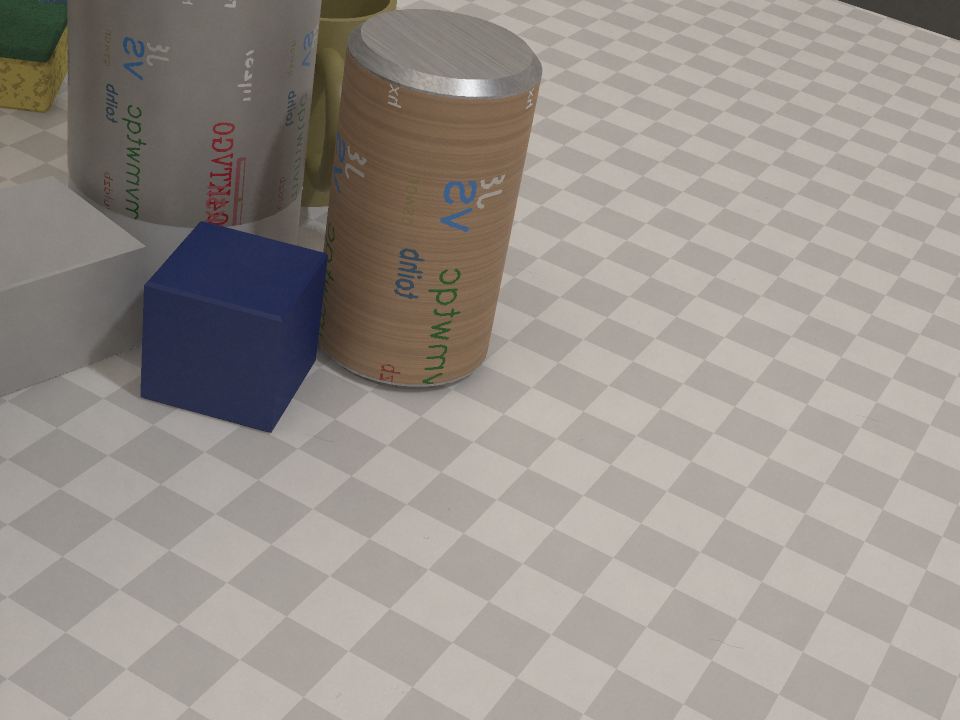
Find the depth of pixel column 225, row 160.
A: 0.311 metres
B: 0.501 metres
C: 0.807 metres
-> B
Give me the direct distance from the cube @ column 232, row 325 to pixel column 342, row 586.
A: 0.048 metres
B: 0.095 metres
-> B
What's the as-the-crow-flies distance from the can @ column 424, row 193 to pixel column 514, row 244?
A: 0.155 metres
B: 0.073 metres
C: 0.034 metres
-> A
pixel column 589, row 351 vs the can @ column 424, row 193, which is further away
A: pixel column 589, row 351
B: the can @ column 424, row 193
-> A
